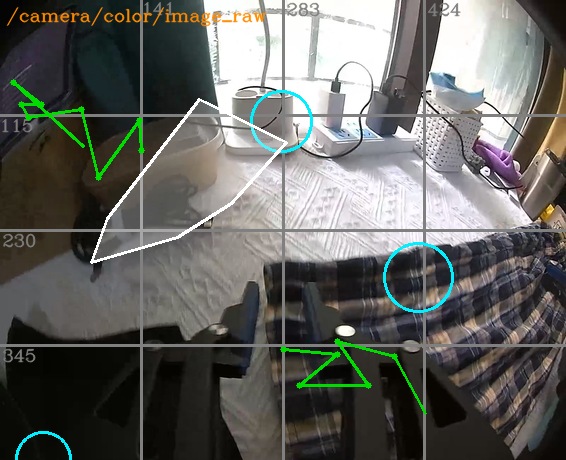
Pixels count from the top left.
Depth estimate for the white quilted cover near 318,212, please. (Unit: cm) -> 21.2 centimeters
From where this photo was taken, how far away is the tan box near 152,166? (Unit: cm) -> 16.4 centimeters
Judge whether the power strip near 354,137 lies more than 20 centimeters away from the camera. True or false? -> true
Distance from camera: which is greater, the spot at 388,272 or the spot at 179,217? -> the spot at 179,217
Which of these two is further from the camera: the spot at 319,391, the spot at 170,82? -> the spot at 170,82
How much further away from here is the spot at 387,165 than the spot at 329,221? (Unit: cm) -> 7.3 centimeters
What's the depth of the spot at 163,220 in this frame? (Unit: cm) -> 18.4 centimeters
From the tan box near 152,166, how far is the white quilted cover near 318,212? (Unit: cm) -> 16.5 centimeters
